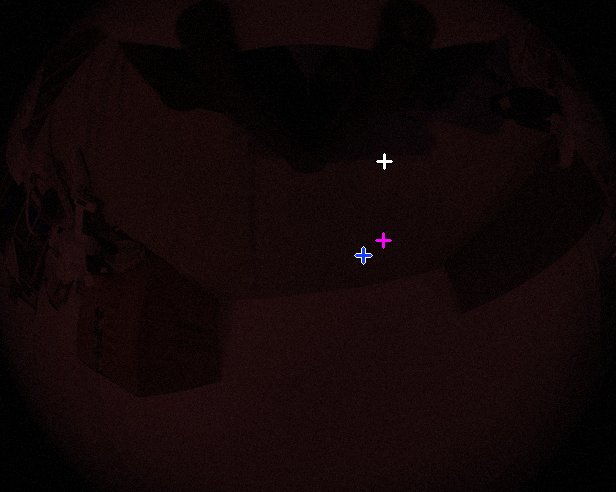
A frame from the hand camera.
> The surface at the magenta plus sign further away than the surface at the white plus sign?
yep
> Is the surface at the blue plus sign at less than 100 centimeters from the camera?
yep
